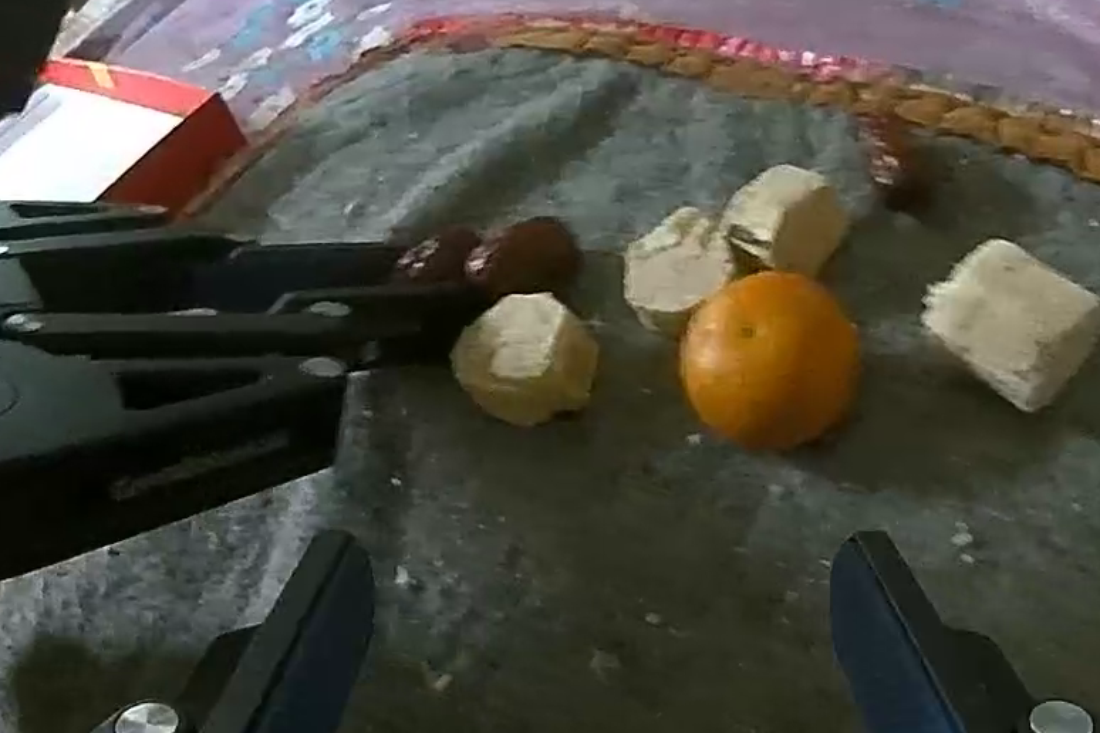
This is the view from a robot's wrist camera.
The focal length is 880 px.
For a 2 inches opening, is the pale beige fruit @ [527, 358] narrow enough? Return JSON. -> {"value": true}
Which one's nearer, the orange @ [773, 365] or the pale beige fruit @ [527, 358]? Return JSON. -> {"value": "orange"}
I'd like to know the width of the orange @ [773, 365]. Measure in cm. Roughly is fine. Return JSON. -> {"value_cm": 3}
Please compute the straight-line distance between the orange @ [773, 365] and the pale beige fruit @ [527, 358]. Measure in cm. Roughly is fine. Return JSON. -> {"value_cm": 5}
